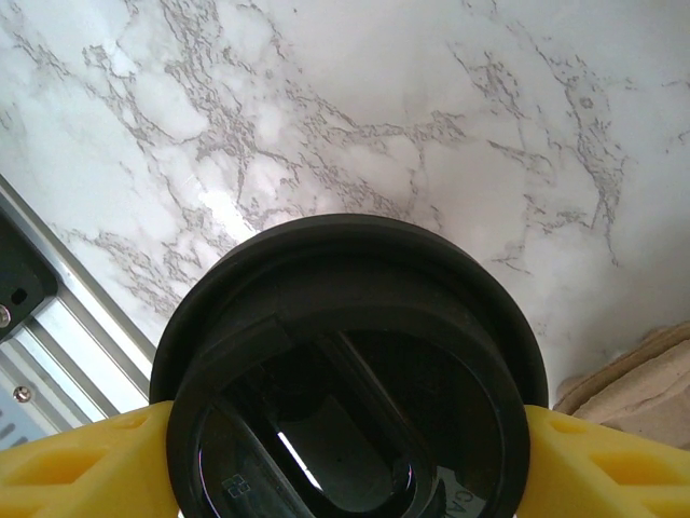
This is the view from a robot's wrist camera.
Estimate the distance that separates the surface at x=192, y=412 and the surface at x=143, y=268. In inches, please. 6.6 inches
Distance from camera to the surface at x=143, y=268 minus distance to the surface at x=616, y=108: what is it? In inches, please. 1.8 inches
Taking the surface at x=192, y=412 as the reference, how far behind it is the surface at x=391, y=200 in depth? In inches, please. 4.8 inches
